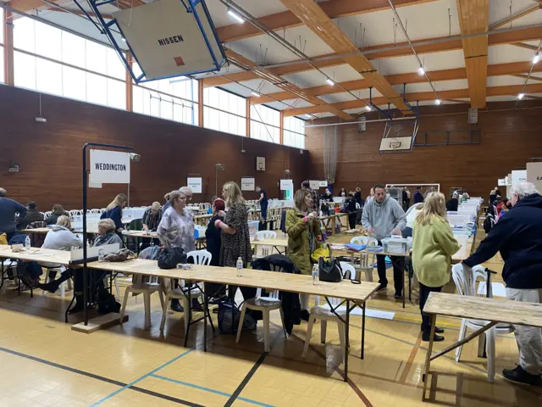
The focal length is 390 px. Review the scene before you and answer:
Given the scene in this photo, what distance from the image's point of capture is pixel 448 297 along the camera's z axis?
2.77 meters

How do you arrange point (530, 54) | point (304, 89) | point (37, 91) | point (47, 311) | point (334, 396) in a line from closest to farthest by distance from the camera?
1. point (334, 396)
2. point (47, 311)
3. point (37, 91)
4. point (530, 54)
5. point (304, 89)

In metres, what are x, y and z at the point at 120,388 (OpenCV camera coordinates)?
(-1.09, 1.34, 2.80)

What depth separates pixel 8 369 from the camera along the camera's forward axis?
3.09 m

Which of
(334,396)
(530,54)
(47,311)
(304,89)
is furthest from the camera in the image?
(304,89)

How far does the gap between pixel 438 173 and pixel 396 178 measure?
1936 mm

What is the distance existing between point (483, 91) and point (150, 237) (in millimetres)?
12720

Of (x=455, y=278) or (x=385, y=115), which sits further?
(x=385, y=115)

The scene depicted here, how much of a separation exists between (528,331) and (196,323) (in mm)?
3053

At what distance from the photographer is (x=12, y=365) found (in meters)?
3.15

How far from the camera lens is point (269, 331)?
150 inches

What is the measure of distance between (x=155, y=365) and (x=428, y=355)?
2.12 meters

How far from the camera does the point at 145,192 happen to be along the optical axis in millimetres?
11875

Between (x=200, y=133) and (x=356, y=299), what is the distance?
12004 mm

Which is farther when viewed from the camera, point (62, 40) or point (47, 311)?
point (62, 40)

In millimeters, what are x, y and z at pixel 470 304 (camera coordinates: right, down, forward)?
(1339, 679, 2586)

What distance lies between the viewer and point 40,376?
9.78 feet

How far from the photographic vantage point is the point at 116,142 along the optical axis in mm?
10859

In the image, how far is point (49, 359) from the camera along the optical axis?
10.7ft

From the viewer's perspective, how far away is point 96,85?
1068 cm

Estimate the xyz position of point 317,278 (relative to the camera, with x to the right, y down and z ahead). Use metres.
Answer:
(0.38, 0.62, 3.20)

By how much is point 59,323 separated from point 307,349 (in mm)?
2733

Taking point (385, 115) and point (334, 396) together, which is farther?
point (385, 115)
